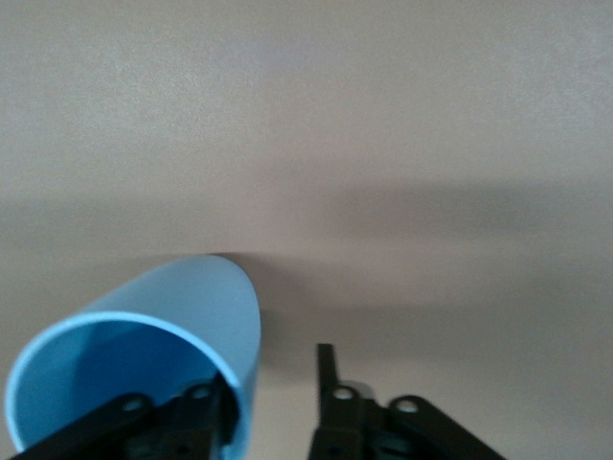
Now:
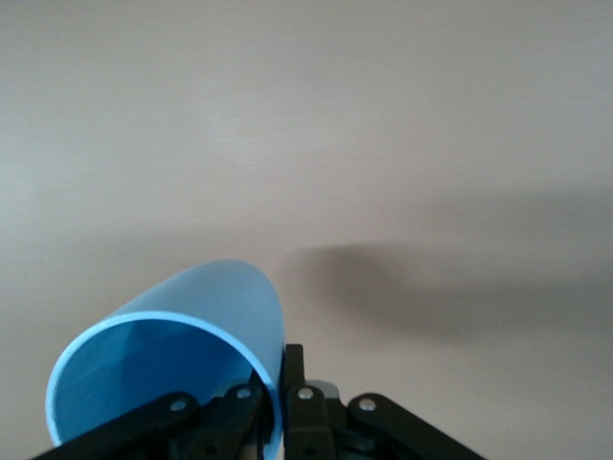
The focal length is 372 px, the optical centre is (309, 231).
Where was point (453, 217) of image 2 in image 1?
[255, 172]
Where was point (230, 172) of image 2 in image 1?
out of view
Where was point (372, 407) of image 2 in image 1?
on the gripper
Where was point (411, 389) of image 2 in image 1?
hidden
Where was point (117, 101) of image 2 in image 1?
out of view
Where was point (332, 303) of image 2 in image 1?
[99, 285]
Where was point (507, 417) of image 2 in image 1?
hidden
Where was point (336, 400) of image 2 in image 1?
on the gripper
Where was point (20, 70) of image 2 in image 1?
out of view
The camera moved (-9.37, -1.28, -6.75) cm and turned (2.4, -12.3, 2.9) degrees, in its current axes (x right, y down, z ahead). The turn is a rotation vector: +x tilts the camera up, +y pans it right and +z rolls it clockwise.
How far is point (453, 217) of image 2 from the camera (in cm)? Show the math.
Match in image 1: (255, 172)
Lens distortion: small
Without the rotation = (255, 172) rotated by (-2.4, 12.3, -2.9) degrees = (333, 189)
Disparity in x = 333 - 453 = -120 px
Pixels from centre = 333 - 309 = 24 px
Depth = (focal length × move right - pixels from centre × move ahead) / disparity = (372 × (-9.37) - 24 × (-6.75)) / (-120) = (-3485.64 - (-162)) / (-120) = -3323.64 / (-120) = 27.7 cm
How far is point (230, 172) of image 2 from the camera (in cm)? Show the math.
Match in image 1: out of view, so can't triangulate
Depth by eye ≈ 30.7 cm
